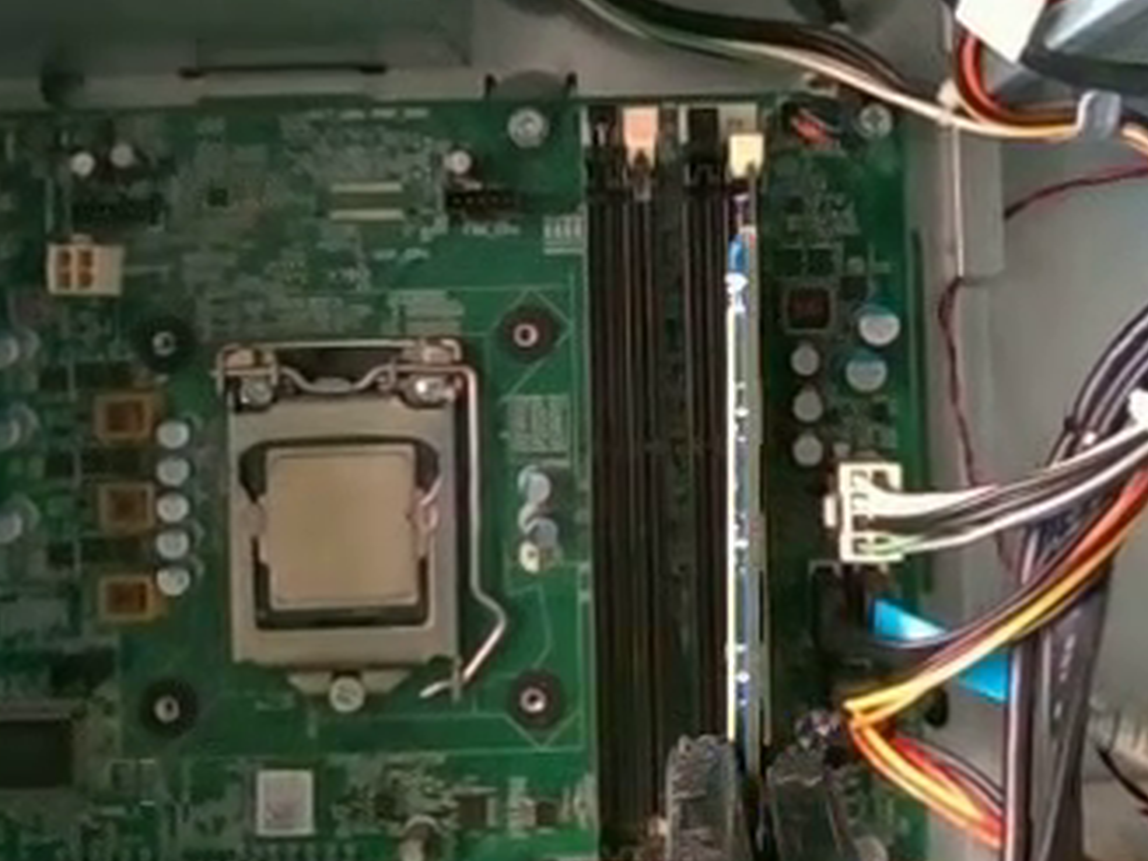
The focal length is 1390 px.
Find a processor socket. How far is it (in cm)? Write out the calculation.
Location: (348, 435)
Edges: (345, 343), (354, 668)
Apparent span = sqrt((354 - 345)^2 + (668 - 343)^2) = 325 px
True span: about 6.6 cm
Distance from the camera = focal length * true span / apparent span = 1390 * 6.6 / 325 = 28.2 cm
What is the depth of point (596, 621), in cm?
28.2
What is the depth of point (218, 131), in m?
0.291
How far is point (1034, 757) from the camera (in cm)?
23.6
